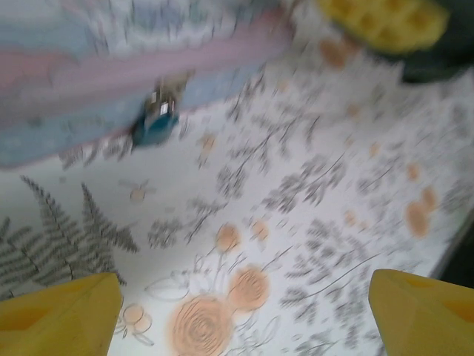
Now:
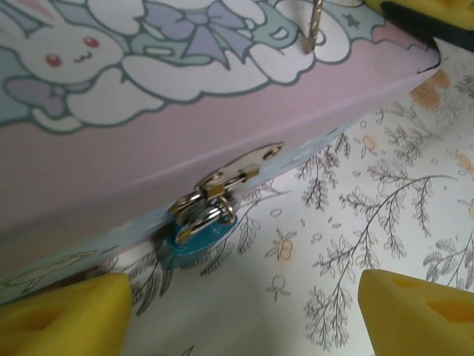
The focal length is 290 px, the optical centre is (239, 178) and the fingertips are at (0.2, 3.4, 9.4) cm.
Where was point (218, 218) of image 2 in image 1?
[167, 112]
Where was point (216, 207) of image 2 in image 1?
[165, 101]
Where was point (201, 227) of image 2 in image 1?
[158, 116]
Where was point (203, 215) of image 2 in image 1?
[159, 106]
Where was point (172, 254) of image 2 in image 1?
[141, 134]
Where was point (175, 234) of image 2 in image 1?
[144, 119]
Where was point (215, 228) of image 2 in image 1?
[166, 120]
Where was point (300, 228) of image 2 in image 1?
[221, 131]
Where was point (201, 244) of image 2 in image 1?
[158, 130]
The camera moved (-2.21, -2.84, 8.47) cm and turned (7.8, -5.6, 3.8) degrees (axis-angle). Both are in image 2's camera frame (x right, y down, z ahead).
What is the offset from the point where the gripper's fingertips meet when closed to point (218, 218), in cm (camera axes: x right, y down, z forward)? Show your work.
In image 1: (167, 112)
Lens distortion: small
Corrected for the turn = (167, 112) rotated by (-7.8, 5.6, -3.8) degrees = (195, 157)
Disparity in y = 157 - 218 = -61 px
Pixels from centre = 157 - 178 = -21 px
Depth = (focal length × move down - pixels from centre × move ahead) / disparity = (290 × (-2.84) - (-21) × 8.47) / (-61) = (-823.6 - (-177.87)) / (-61) = -645.73 / (-61) = 10.6 cm
Right of the camera = (x - centre x) × depth / focal length = (218 - 239) × 10.6 / 290 = -0.8 cm
Down from the camera = (y - centre y) × depth / focal length = (218 - 178) × 10.6 / 290 = 1.5 cm
From the fingertips = (right, down, depth) - fingertips = (-0.8, 1.5, 10.6) - (0.2, 3.4, 9.4) = (-1.0, -1.9, 1.2) cm
Would the fingertips close on that exact spot? no
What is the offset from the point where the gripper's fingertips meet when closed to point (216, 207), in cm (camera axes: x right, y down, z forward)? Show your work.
In image 1: (165, 101)
Lens distortion: small
Corrected for the turn = (165, 101) rotated by (-7.8, 5.6, -3.8) degrees = (193, 147)
Disparity in y = 147 - 207 = -60 px
Pixels from centre = 147 - 178 = -31 px
Depth = (focal length × move down - pixels from centre × move ahead) / disparity = (290 × (-2.84) - (-31) × 8.47) / (-60) = (-823.6 - (-262.57)) / (-60) = -561.03 / (-60) = 9.4 cm
Right of the camera = (x - centre x) × depth / focal length = (216 - 239) × 9.4 / 290 = -0.7 cm
Down from the camera = (y - centre y) × depth / focal length = (207 - 178) × 9.4 / 290 = 0.9 cm
From the fingertips = (right, down, depth) - fingertips = (-0.7, 0.9, 9.4) - (0.2, 3.4, 9.4) = (-0.9, -2.5, 0.0) cm
Would the fingertips close on that exact spot? no
